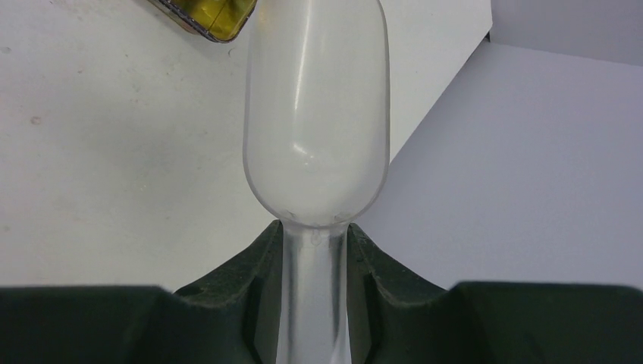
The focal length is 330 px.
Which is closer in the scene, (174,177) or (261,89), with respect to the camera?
(261,89)

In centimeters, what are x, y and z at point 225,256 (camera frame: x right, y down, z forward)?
(-11.4, 9.1, 39.9)

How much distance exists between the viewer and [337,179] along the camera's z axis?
0.13 meters

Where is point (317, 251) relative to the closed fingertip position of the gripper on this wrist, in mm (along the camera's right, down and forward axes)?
(2, 8, -25)

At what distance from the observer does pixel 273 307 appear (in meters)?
0.09

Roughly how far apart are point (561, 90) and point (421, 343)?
620 millimetres

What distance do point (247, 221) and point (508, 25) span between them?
54.9 cm

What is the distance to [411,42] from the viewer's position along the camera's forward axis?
454 millimetres

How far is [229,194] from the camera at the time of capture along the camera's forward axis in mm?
362

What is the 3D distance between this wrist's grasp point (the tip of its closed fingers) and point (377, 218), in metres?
0.43

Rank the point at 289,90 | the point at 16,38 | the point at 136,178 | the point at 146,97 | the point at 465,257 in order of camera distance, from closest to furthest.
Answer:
the point at 289,90 < the point at 16,38 < the point at 146,97 < the point at 136,178 < the point at 465,257

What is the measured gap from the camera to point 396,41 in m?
0.43

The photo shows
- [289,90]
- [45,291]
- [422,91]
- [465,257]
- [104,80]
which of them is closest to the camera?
[45,291]

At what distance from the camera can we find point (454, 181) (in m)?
0.53

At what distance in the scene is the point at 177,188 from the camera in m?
0.32

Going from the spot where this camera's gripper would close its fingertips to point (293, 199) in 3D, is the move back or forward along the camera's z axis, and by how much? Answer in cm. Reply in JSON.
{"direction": "back", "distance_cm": 2.2}

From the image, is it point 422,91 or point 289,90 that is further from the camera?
point 422,91

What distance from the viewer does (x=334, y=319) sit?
0.405 ft

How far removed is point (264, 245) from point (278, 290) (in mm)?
15

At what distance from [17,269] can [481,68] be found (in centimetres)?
69.7

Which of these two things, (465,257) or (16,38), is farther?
(465,257)

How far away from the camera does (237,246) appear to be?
0.41 metres

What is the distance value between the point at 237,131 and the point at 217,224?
0.358 ft

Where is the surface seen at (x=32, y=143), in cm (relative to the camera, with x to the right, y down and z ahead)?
(-20.3, -2.7, 23.1)

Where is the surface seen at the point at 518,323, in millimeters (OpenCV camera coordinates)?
(19, 13, 31)

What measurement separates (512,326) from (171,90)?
29.9cm

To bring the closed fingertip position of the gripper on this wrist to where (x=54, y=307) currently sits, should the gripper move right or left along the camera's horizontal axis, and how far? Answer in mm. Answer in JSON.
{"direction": "left", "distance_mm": 23}
